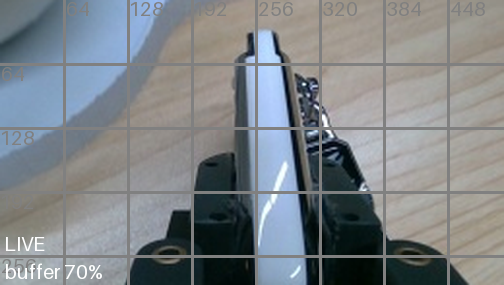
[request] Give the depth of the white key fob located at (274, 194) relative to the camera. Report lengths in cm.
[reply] 8.5 cm
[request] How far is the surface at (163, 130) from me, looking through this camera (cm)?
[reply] 14.4 cm
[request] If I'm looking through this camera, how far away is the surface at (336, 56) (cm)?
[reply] 17.1 cm
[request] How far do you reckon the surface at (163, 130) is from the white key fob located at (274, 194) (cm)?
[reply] 7.0 cm
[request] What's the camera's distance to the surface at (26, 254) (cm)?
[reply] 11.6 cm
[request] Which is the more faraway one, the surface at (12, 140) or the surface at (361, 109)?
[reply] The surface at (361, 109)
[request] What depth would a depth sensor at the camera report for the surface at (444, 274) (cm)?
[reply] 6.8 cm
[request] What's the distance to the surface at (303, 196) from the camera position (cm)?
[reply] 8.6 cm
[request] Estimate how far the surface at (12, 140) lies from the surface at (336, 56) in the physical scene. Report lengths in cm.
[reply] 12.1 cm
